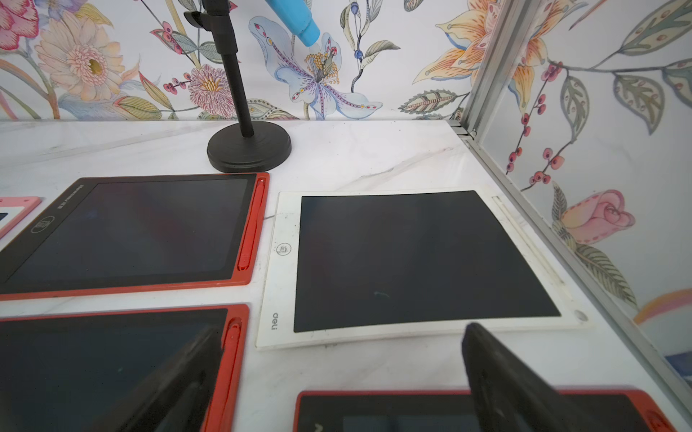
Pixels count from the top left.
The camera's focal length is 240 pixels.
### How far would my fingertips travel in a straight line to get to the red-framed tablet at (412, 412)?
9.3cm

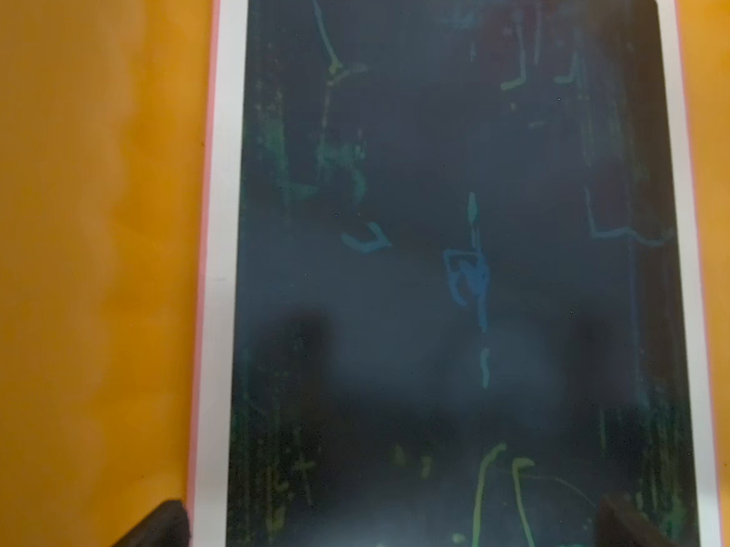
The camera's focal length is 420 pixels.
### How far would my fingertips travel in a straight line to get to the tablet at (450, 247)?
8.2cm

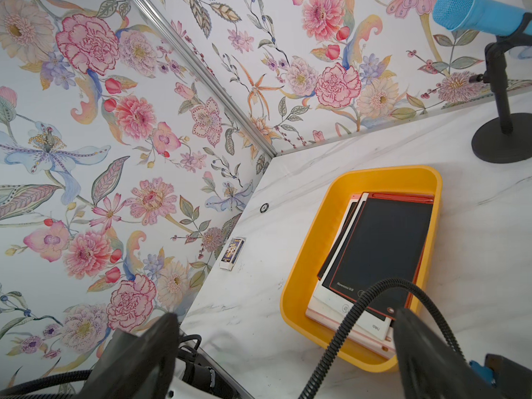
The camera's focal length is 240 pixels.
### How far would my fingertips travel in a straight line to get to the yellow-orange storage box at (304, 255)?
44.1cm

